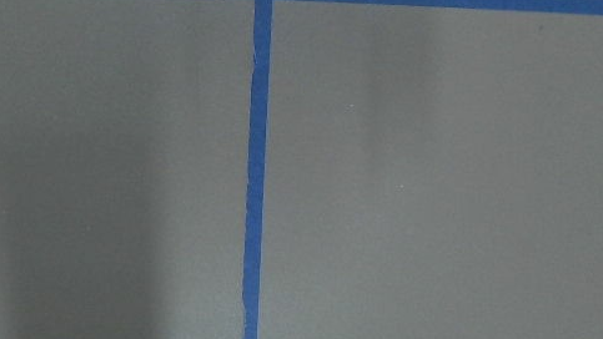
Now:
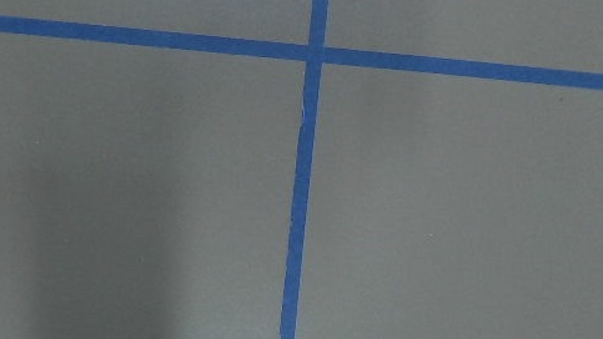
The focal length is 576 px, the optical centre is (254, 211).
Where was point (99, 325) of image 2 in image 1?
[46, 302]
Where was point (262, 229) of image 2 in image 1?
[217, 189]
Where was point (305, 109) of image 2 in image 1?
[256, 53]
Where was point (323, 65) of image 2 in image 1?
[274, 2]
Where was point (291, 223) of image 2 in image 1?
[248, 181]
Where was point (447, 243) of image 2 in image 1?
[420, 194]
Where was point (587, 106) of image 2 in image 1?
[570, 34]
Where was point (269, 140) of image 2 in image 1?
[218, 90]
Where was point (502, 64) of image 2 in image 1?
out of view
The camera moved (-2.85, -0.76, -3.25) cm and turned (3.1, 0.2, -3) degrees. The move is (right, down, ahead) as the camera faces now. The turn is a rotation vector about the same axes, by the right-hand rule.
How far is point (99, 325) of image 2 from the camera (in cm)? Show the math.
In image 1: (46, 302)
Lens distortion: small
Without the rotation = (46, 302) rotated by (-3.1, -0.2, 3) degrees = (36, 323)
Disparity in x = 36 - 99 = -63 px
Pixels from centre = 36 - 254 = -218 px
Depth = (focal length · move right - pixels from centre · move ahead) / disparity = (576 · (-2.85) - (-218) · (-3.25)) / (-63) = (-1641.6 - 708.5) / (-63) = -2350.1 / (-63) = 37.3 cm
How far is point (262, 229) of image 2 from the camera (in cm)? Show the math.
In image 1: (217, 189)
Lens distortion: small
Without the rotation = (217, 189) rotated by (-3.1, -0.2, 3) degrees = (215, 218)
Disparity in x = 215 - 262 = -47 px
Pixels from centre = 215 - 254 = -39 px
Depth = (focal length · move right - pixels from centre · move ahead) / disparity = (576 · (-2.85) - (-39) · (-3.25)) / (-47) = (-1641.6 - 126.75) / (-47) = -1768.35 / (-47) = 37.6 cm
